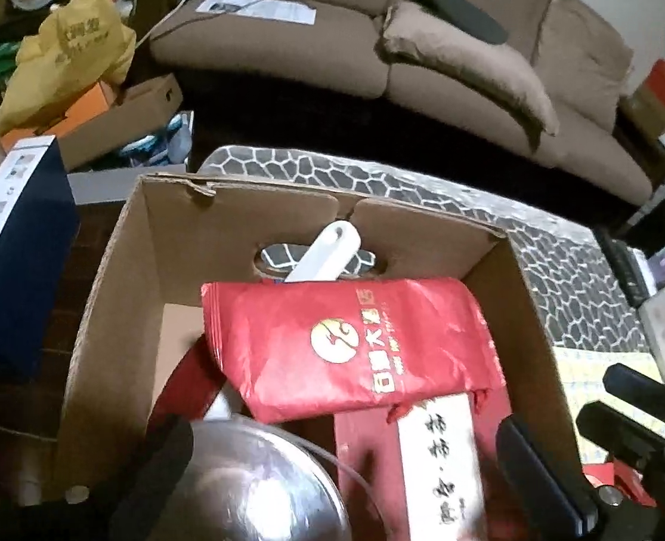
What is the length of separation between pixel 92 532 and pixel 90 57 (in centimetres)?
82.3

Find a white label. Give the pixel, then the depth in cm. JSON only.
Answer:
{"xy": [442, 481], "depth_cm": 17.0}

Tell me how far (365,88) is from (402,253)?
0.743 metres

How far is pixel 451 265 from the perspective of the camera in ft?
0.906

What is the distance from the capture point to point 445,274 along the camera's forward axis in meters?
0.286

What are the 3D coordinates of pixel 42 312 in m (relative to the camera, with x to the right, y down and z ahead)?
(-0.588, 0.065, 0.570)

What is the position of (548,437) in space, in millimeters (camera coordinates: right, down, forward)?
(132, 99, 179)

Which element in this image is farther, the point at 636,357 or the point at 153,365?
the point at 636,357

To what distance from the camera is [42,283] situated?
573 mm

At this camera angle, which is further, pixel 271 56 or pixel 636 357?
pixel 271 56

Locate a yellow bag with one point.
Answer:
[72, 45]

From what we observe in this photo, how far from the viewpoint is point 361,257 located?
10.80 inches

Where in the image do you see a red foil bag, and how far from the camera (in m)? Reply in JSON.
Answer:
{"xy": [346, 344], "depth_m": 0.187}

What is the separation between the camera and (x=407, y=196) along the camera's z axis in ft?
1.549

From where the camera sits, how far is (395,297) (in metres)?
0.213

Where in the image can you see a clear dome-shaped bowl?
(239, 535)

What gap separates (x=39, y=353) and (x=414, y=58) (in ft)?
3.538

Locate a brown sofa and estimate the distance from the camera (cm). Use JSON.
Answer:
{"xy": [346, 27], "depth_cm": 88.8}

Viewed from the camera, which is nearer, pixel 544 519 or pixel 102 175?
pixel 544 519

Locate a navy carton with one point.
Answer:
(12, 248)

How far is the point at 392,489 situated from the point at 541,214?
22.63 inches

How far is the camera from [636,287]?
0.536m

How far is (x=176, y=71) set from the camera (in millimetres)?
788
